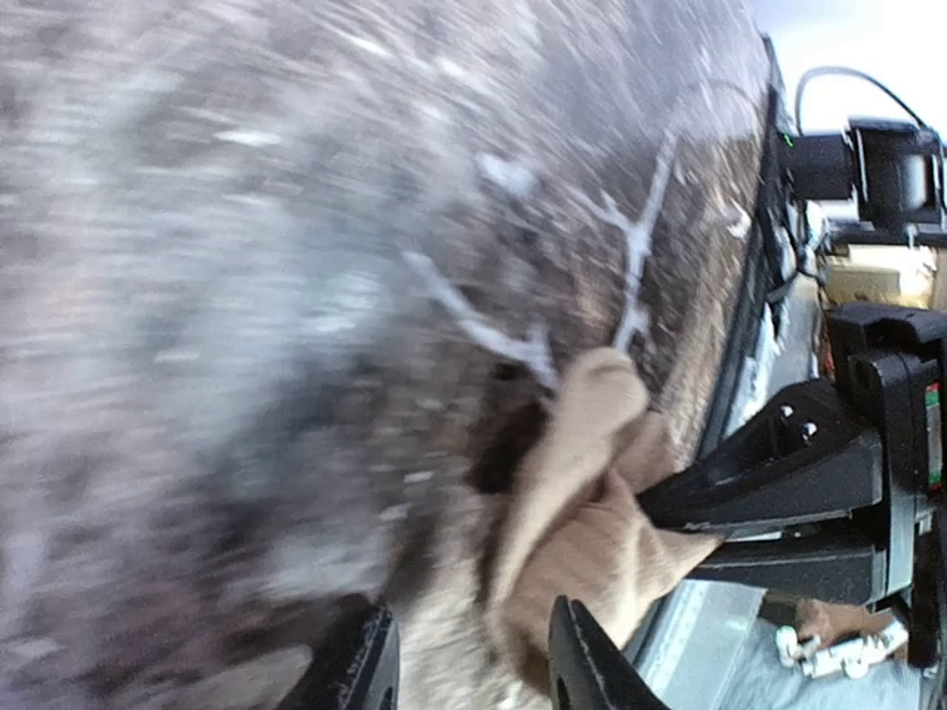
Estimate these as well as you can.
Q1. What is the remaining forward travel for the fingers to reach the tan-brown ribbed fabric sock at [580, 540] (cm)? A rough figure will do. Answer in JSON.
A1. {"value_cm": 3}

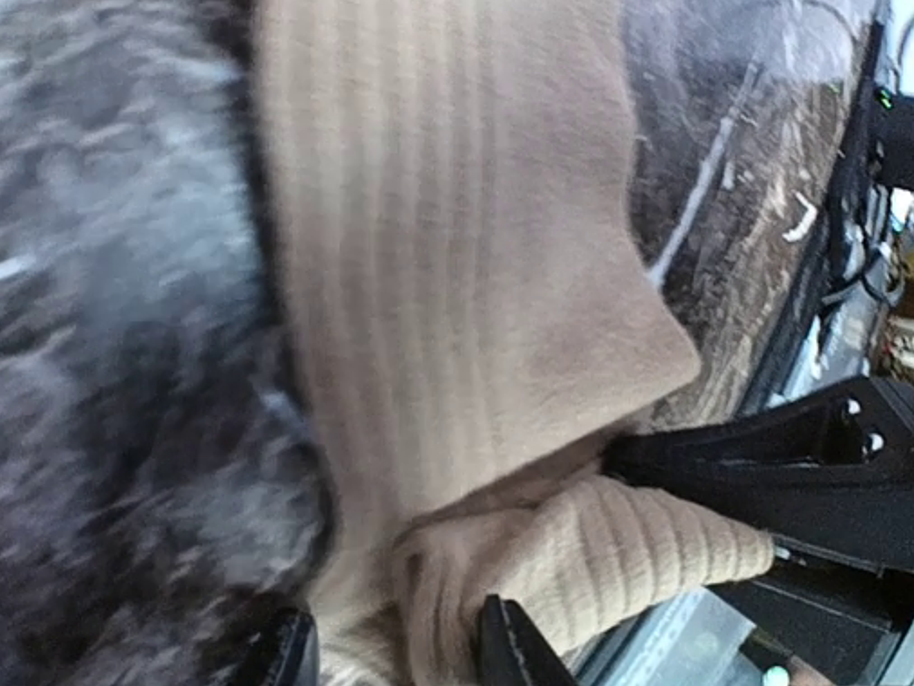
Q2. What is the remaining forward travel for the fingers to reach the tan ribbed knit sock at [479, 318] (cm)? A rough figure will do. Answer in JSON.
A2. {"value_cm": 3}

